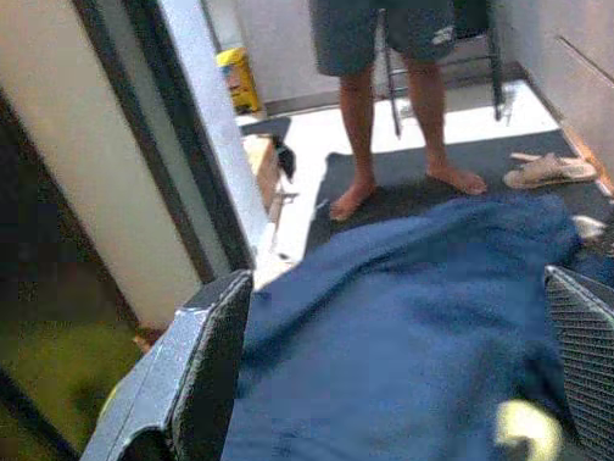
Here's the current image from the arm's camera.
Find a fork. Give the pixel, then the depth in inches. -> I don't see the fork anywhere in the frame.
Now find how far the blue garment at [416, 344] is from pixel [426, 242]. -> 3.0 in
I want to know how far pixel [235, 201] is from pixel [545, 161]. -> 31.3 in
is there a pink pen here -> nope
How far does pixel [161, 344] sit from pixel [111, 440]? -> 0.7 in
